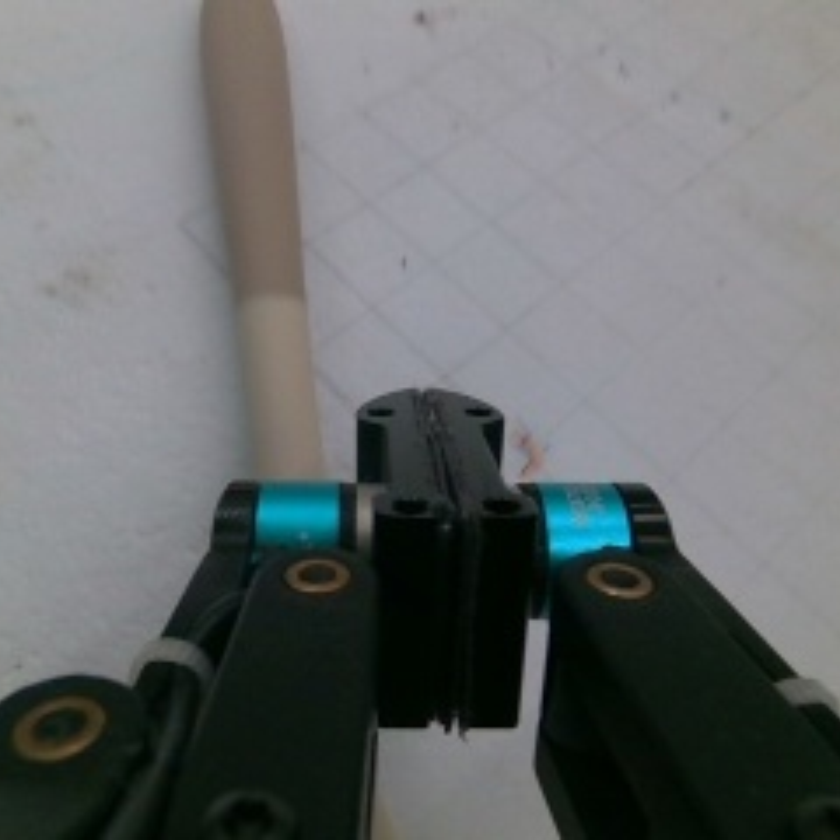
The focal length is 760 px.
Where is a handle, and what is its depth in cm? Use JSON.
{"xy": [264, 211], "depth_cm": 18.1}
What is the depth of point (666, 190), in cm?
19.2
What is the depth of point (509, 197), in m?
0.189
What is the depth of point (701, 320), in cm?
17.4
